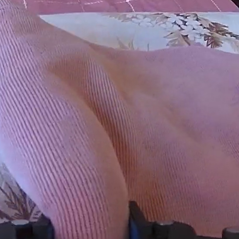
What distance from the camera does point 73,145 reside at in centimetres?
12.6

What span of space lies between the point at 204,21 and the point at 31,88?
270 mm

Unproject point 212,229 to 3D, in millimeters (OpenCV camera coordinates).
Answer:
(49, 56, 158)

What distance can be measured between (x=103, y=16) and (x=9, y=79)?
0.189 metres

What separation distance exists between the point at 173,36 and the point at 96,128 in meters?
0.204

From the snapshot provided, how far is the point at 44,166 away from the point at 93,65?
0.226ft

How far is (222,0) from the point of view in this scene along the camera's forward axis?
993mm

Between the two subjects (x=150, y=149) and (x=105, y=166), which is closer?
(x=105, y=166)

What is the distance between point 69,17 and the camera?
29.9 cm

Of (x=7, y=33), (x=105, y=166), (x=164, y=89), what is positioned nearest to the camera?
(x=105, y=166)

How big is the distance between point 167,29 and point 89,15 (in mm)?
79

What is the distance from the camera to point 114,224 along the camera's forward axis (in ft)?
0.374

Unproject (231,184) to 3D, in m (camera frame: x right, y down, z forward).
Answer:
(0.064, 0.036, 0.176)

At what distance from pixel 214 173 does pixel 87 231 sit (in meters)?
0.094

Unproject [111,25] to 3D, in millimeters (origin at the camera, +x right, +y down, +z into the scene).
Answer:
(-7, -89, 301)

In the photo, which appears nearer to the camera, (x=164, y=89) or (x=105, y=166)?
(x=105, y=166)

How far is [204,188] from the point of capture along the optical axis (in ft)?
0.554

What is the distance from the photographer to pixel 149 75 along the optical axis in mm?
220

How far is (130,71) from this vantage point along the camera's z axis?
21.8 centimetres

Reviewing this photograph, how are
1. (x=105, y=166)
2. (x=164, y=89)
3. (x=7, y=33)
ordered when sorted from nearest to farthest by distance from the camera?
1. (x=105, y=166)
2. (x=7, y=33)
3. (x=164, y=89)

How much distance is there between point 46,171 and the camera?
119 millimetres

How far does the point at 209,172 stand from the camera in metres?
0.176
